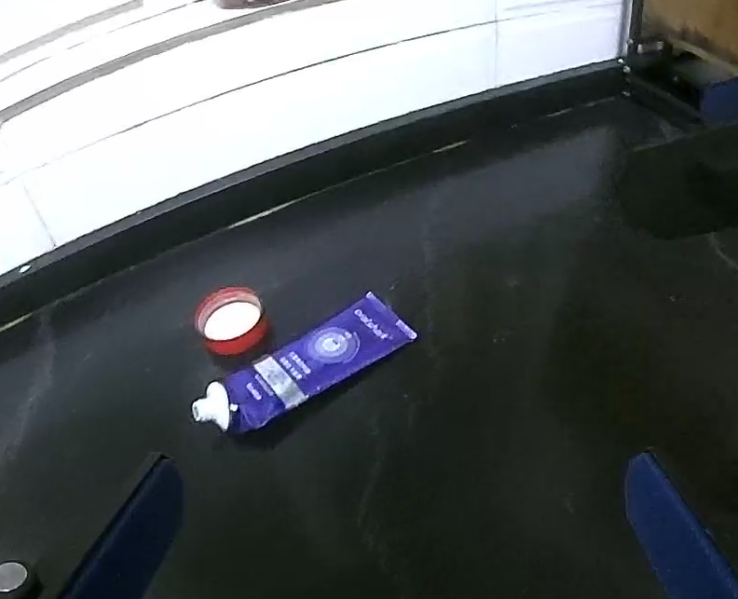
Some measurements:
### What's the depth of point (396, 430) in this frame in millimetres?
Its depth is about 334 mm.

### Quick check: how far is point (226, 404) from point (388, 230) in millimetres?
It's about 205 mm.

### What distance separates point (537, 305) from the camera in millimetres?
Approximately 391 mm.

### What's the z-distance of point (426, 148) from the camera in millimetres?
It's about 535 mm away.

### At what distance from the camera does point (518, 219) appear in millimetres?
Close to 458 mm.

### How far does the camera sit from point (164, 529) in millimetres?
Looks like 102 mm.

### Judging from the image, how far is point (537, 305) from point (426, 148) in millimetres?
Roughly 217 mm in a straight line.

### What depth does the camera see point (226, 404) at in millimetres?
Somewhere near 329 mm.

